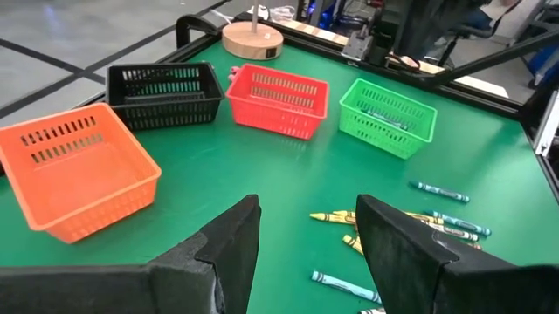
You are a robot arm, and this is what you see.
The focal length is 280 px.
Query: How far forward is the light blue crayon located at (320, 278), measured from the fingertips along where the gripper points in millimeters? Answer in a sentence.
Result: The approach-axis offset between the TCP and the light blue crayon located at (320, 278) is 140 millimetres.
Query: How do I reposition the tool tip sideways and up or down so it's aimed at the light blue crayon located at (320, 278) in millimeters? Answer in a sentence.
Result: To center the light blue crayon located at (320, 278) on the tool axis, the gripper moves 31 millimetres right and 163 millimetres down.
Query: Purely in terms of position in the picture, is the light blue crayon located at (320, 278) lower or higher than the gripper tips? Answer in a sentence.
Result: The light blue crayon located at (320, 278) is lower in the picture.
